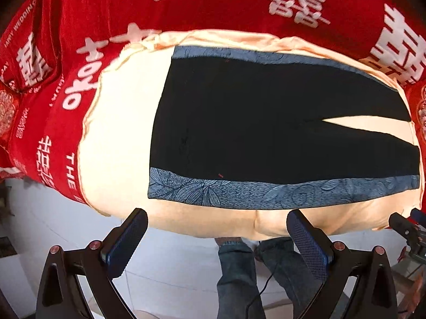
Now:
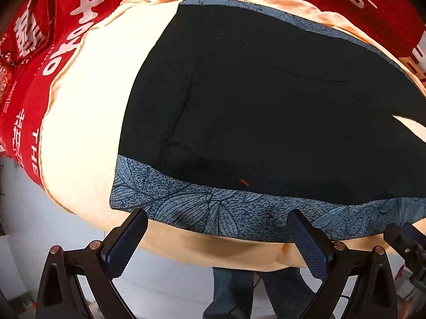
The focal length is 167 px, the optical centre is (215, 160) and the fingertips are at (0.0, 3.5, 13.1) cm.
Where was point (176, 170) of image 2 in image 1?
[185, 172]
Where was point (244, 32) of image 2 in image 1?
[218, 76]
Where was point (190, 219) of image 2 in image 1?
[194, 197]
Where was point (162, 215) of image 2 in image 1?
[179, 197]
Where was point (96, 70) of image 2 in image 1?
[121, 110]
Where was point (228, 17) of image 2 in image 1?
[206, 65]
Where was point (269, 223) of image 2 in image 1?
[236, 196]
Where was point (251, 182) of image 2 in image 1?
[224, 175]
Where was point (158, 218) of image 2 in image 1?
[177, 199]
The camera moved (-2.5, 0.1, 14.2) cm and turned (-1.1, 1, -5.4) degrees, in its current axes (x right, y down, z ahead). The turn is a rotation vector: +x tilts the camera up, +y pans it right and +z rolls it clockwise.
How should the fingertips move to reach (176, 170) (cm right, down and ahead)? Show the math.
In image 1: (185, 172)
Lens distortion: small
Corrected for the turn = (185, 172) rotated by (1.1, -1, 5.4) degrees = (181, 166)
Shift in x = 181 - 176 = 5 px, too small to triangulate
Depth by eye ≈ 15.3 cm
Right of the camera = (x - centre x) × depth / focal length = (176 - 215) × 15.3 / 167 = -3.6 cm
Down from the camera = (y - centre y) × depth / focal length = (170 - 160) × 15.3 / 167 = 0.9 cm
From the fingertips = (right, down, depth) - fingertips = (-3.6, 0.9, 15.3) - (0.0, 3.5, 13.1) = (-3.6, -2.6, 2.2) cm
Between the fingers? no
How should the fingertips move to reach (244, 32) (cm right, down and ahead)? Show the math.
In image 1: (218, 76)
Lens distortion: too large to triangulate
Depth by eye ≈ 18.2 cm
Right of the camera ≈ 4.2 cm
Down from the camera ≈ -18.2 cm
From the fingertips = (right, down, depth) - fingertips = (4.2, -18.2, 18.2) - (0.0, 3.5, 13.1) = (4.2, -21.7, 5.1) cm
Between the fingers? no
